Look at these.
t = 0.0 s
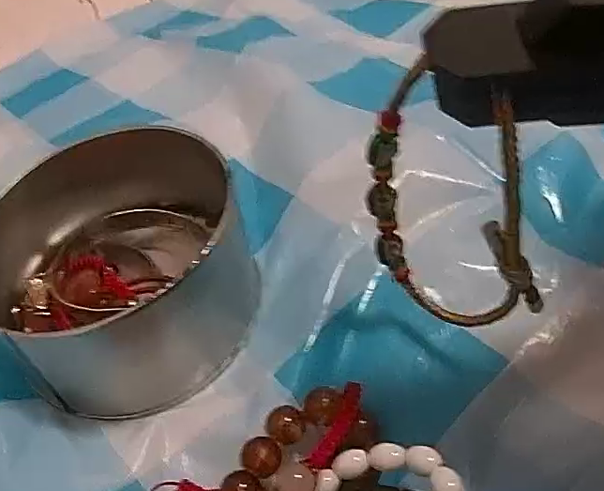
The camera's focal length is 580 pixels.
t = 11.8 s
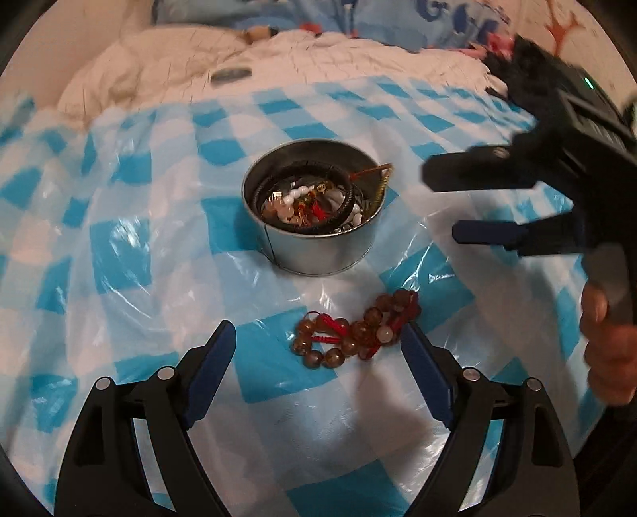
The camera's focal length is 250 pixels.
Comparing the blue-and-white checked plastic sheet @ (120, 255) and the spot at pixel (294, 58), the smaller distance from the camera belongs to the blue-and-white checked plastic sheet @ (120, 255).
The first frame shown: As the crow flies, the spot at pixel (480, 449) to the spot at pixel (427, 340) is four centimetres.
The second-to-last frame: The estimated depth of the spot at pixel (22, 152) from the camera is thirty-one centimetres.
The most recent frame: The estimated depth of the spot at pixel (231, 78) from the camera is forty-four centimetres.
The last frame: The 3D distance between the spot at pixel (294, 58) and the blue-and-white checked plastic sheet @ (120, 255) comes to sixty-seven centimetres.
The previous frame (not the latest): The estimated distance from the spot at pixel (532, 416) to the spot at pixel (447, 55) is eleven centimetres.
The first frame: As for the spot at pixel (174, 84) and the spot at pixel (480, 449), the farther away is the spot at pixel (174, 84).
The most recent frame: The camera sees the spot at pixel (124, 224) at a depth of fifteen centimetres.
